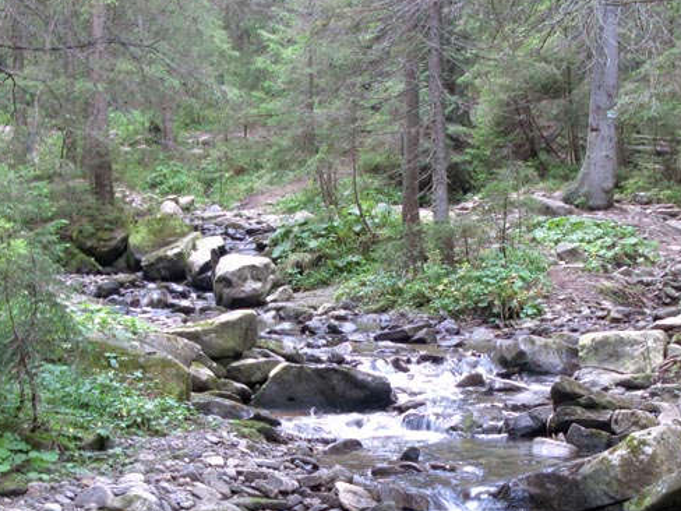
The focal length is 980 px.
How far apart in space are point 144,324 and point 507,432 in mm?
5256

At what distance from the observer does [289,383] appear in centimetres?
1226

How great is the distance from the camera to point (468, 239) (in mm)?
18486

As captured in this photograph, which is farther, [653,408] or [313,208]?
[313,208]

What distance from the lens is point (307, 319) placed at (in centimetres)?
1764

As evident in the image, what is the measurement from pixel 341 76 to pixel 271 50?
9.92 metres

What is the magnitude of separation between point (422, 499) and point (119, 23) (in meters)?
15.0

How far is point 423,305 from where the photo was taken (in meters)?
17.7

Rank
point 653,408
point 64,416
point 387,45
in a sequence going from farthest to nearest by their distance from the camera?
point 387,45
point 653,408
point 64,416

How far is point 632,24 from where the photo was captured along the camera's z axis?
999cm

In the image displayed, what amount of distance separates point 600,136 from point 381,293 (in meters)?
6.89

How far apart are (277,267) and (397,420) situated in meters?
10.3

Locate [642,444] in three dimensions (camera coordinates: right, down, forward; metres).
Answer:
(2.67, 1.67, 8.37)

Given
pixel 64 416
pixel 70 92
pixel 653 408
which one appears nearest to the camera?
pixel 64 416

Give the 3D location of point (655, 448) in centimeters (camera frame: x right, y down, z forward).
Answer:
(277, 170, 832)

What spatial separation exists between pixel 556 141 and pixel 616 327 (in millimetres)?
12407

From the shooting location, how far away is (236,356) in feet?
43.5

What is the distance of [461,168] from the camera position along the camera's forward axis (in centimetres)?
2496

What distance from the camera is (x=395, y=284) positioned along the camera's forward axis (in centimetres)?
1867

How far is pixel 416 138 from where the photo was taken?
1913 cm

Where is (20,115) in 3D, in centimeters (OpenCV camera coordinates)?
(-367, -159, 1191)

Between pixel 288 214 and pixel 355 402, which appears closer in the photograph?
pixel 355 402
